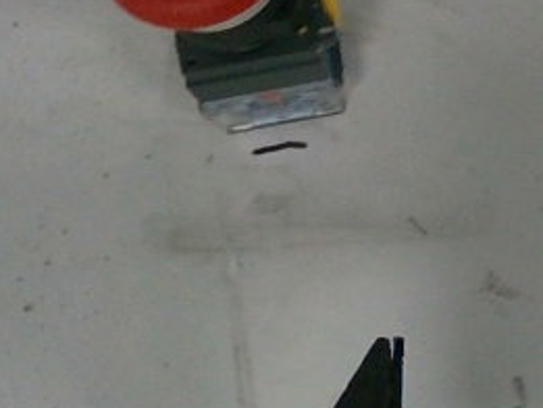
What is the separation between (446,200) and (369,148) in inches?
0.95

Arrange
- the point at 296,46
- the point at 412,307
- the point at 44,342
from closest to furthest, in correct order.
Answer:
the point at 296,46 → the point at 412,307 → the point at 44,342

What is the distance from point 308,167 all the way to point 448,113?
0.126 feet

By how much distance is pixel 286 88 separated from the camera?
0.643 feet

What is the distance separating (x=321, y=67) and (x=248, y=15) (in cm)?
3.3

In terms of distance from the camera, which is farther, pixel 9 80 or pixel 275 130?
pixel 9 80

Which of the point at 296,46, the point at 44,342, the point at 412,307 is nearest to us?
the point at 296,46

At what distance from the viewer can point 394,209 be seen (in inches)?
8.17

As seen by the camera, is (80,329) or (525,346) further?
(80,329)

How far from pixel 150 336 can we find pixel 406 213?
0.07m

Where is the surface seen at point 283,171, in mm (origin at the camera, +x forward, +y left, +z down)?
(216, -4, -8)

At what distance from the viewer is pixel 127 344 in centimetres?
21.6

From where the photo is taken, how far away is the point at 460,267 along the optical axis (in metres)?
0.20

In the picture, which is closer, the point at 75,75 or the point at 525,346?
the point at 525,346

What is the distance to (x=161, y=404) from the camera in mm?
211

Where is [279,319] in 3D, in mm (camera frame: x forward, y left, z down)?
(209, -3, 28)

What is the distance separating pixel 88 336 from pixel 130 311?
1.2 centimetres

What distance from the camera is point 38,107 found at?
236 millimetres

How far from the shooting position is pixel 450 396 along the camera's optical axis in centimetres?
19.5

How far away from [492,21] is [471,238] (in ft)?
0.19

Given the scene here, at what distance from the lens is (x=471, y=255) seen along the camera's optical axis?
7.90 inches

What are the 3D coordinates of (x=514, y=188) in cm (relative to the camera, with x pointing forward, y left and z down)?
(20.1, -6.1, -0.4)

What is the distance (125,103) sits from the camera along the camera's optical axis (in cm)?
23.0
